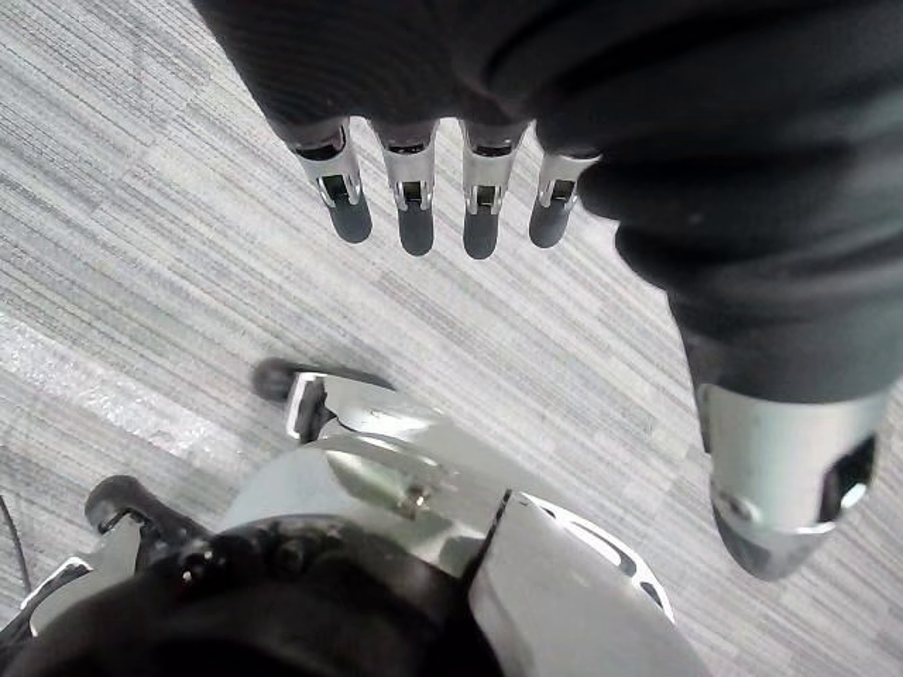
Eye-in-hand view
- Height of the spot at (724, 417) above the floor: 0.55 meters.
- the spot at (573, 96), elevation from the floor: 0.56 meters.
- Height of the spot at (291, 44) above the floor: 0.54 meters.
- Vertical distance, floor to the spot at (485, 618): 0.53 meters.
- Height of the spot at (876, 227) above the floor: 0.57 meters.
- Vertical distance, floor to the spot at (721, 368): 0.55 meters.
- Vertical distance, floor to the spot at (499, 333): 0.00 meters.
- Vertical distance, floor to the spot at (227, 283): 0.00 meters.
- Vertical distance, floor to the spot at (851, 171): 0.58 meters.
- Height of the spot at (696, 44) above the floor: 0.57 meters.
